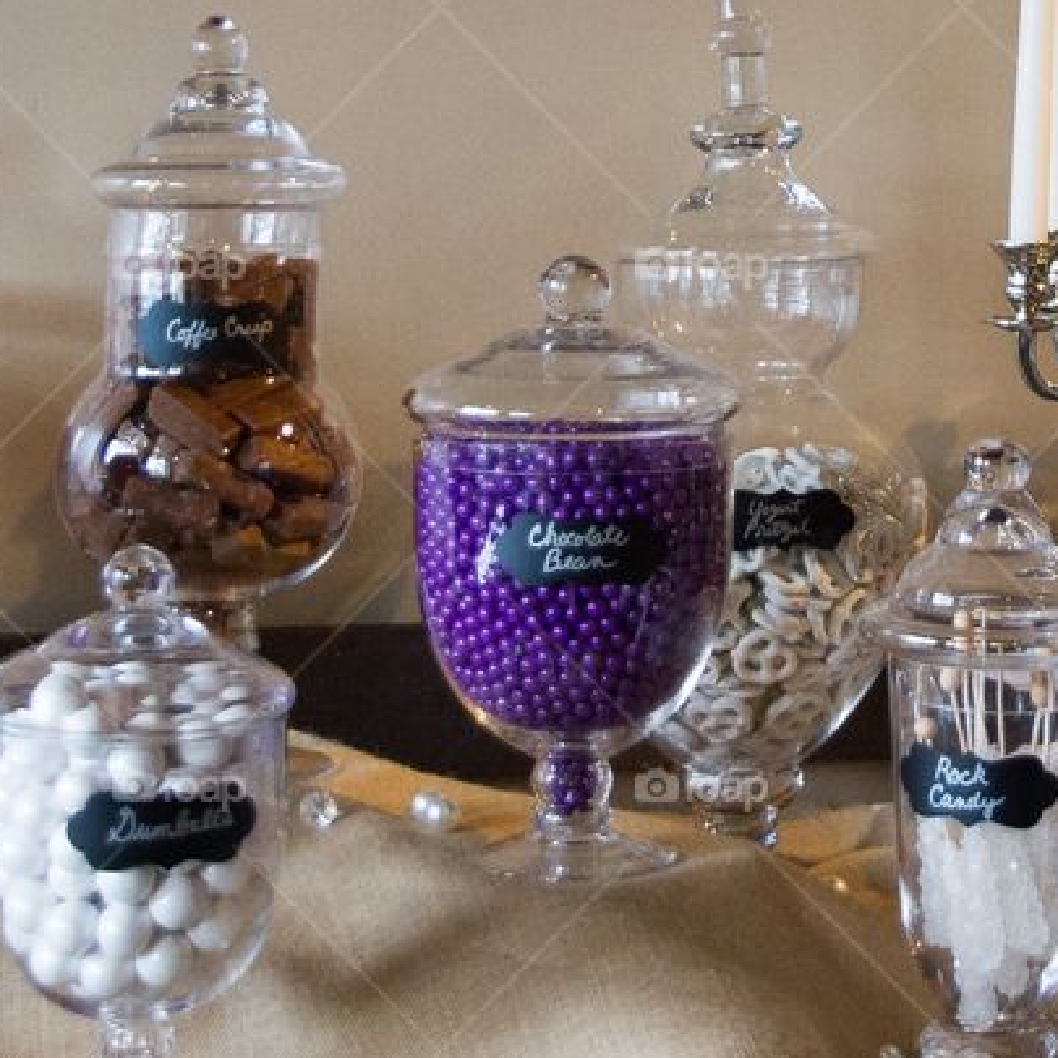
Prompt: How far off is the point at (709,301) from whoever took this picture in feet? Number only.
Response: 6.6

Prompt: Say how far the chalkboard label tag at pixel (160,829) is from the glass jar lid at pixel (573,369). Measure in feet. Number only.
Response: 1.1

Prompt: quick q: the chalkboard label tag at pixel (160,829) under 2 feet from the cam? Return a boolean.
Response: False

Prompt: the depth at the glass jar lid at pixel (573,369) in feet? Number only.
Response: 5.8

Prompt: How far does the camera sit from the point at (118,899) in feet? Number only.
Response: 5.0

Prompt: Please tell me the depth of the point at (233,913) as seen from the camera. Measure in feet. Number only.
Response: 5.1

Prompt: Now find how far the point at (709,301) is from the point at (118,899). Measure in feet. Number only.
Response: 1.9

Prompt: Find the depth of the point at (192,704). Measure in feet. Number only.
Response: 5.1

